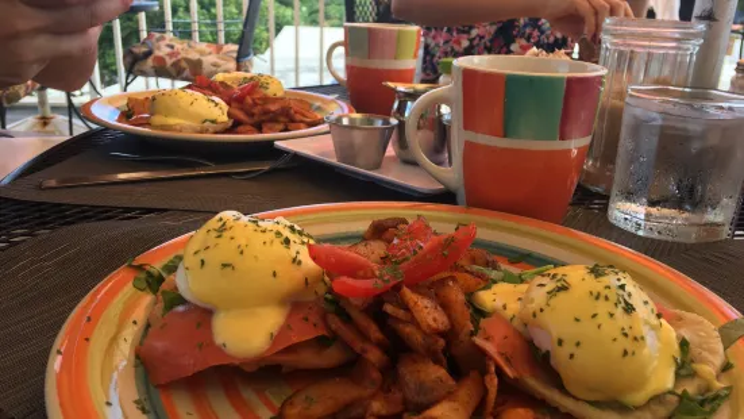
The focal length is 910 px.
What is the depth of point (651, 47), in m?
0.699
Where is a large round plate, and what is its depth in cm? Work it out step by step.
Position in the image: (119, 102)
Opposite edges: (84, 115), (351, 110)
Apparent span = √((351 − 84)² + (115 − 110)²) = 267 px
Real span ≈ 24.3 cm
Distance = focal length × real span ÷ apparent span = 910 × 24.3 ÷ 267 = 82.8 cm
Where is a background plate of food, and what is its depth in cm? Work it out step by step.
Position in the image: (218, 111)
Opposite edges: (83, 111), (350, 108)
Apparent span = √((350 − 83)² + (111 − 108)²) = 267 px
Real span ≈ 23.4 cm
Distance = focal length × real span ÷ apparent span = 910 × 23.4 ÷ 267 = 79.8 cm
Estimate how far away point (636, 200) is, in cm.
62.6
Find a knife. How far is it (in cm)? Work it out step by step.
Position in the image: (155, 175)
Opposite edges: (39, 185), (274, 164)
Apparent span = √((274 − 39)² + (185 − 164)²) = 236 px
Real span ≈ 17.3 cm
Distance = focal length × real span ÷ apparent span = 910 × 17.3 ÷ 236 = 66.7 cm
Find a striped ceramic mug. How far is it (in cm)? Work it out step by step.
Position in the image: (515, 131)
Opposite edges: (435, 177), (604, 79)
Apparent span = √((604 − 435)² + (177 − 79)²) = 195 px
Real span ≈ 12.6 cm
Distance = focal length × real span ÷ apparent span = 910 × 12.6 ÷ 195 = 58.8 cm
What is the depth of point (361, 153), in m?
0.689
